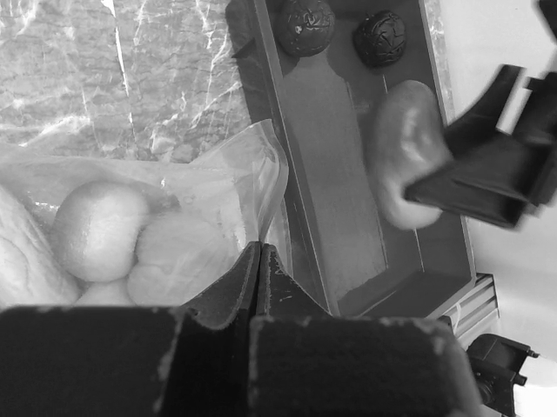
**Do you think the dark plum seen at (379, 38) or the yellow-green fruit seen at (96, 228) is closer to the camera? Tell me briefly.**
The yellow-green fruit is nearer the lens.

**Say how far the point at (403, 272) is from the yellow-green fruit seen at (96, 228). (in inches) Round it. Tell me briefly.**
Looks like 17 in.

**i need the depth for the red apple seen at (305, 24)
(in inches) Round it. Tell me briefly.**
I'd say 14 in.

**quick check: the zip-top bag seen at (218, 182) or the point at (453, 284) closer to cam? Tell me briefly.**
It's the zip-top bag seen at (218, 182).

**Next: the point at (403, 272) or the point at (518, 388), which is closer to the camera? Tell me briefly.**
the point at (518, 388)

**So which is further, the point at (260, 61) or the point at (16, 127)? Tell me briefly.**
That's the point at (260, 61).

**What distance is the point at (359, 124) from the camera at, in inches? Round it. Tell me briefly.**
Approximately 19 in.

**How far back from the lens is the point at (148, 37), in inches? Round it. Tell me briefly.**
Maybe 13 in.

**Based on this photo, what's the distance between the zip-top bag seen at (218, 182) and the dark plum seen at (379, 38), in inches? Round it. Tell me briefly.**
About 12 in apart.

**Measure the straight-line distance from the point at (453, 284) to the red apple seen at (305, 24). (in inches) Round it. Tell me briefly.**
That's roughly 16 in.

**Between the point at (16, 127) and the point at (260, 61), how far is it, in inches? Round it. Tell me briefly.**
Looks like 8 in.

